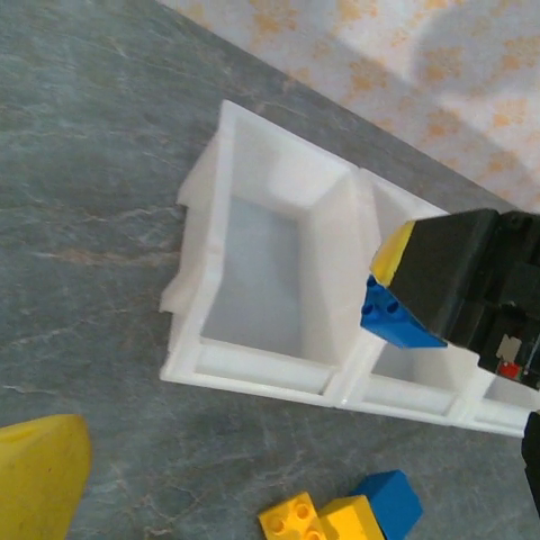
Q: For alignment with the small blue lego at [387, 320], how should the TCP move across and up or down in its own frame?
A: right by 0.043 m / down by 0.050 m
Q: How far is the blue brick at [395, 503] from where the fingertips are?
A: roughly 0.232 m
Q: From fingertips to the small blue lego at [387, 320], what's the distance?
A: roughly 0.141 m
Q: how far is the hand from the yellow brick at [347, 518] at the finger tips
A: roughly 0.207 m
